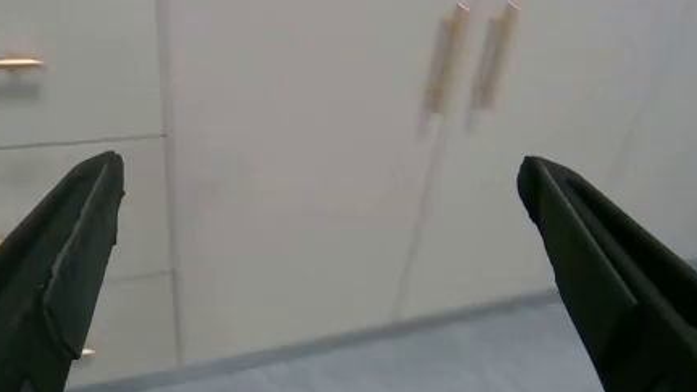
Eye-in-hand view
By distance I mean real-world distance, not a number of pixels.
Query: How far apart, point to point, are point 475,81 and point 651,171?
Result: 564 millimeters
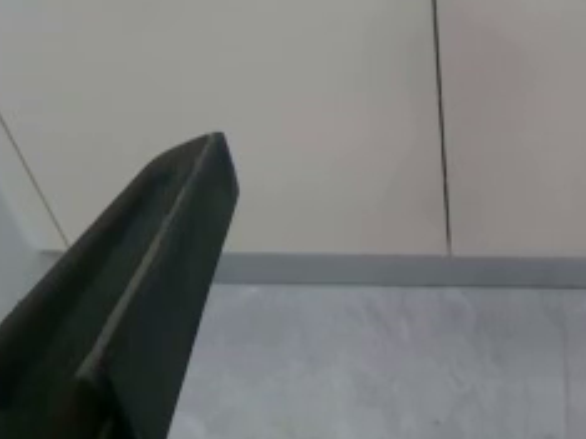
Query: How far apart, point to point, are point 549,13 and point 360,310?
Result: 458 millimeters
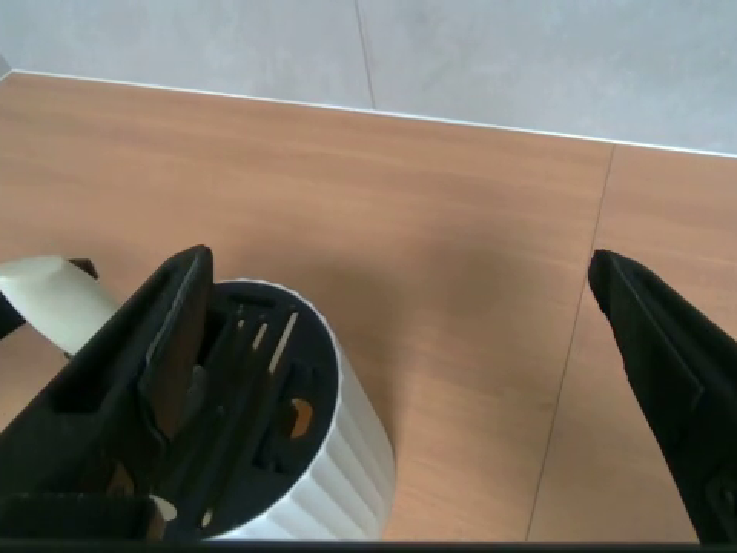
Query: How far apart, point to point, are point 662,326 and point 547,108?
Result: 545 millimeters
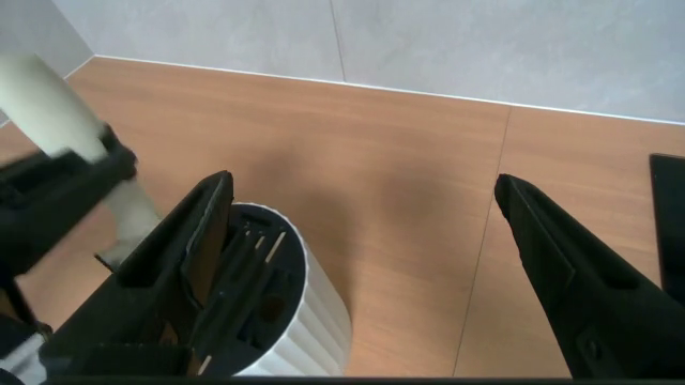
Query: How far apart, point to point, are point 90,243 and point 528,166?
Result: 696 millimeters
